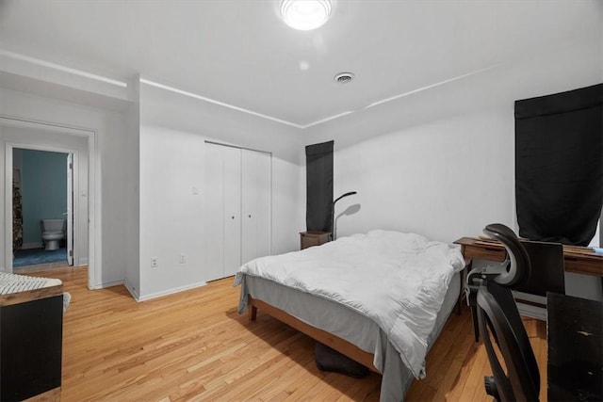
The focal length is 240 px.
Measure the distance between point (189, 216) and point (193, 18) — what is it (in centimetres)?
216

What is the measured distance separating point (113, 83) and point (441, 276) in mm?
3976

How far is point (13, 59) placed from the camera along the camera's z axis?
2.25 meters

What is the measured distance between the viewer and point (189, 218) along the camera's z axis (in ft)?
10.2

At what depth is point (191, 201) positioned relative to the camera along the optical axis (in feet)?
10.3

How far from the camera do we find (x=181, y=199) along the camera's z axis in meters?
3.04

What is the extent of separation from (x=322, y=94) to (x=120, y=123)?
9.24 ft

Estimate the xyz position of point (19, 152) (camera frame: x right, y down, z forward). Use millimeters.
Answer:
(-6000, -1022, 5035)

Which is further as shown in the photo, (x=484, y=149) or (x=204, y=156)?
(x=204, y=156)

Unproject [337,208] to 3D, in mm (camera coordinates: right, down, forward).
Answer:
(608, 126, 3967)

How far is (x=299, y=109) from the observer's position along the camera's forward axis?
3.69 m

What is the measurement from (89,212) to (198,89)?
2.13 m

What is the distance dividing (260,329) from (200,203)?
6.04 ft

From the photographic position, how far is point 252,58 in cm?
236

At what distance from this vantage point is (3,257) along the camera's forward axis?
3037 mm

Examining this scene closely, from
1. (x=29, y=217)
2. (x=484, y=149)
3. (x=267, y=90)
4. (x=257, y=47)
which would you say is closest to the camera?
(x=257, y=47)

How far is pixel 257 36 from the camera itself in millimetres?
2020

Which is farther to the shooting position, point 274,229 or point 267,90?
point 274,229

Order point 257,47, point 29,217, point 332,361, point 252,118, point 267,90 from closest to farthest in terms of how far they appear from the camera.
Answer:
point 332,361, point 257,47, point 267,90, point 252,118, point 29,217

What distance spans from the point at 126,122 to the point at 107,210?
48.0 inches

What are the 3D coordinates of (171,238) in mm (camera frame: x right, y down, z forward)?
(-1616, 470, 2953)

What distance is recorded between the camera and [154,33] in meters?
2.01
